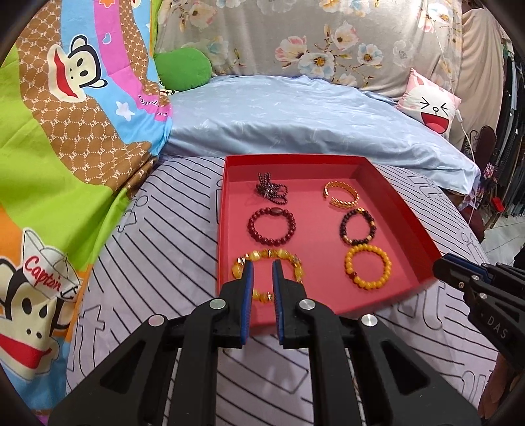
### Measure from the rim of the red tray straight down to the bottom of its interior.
4 centimeters

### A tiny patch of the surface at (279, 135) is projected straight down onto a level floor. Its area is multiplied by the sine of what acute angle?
7°

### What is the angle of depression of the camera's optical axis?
44°

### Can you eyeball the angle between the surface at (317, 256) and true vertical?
89°

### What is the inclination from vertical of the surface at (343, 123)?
89°

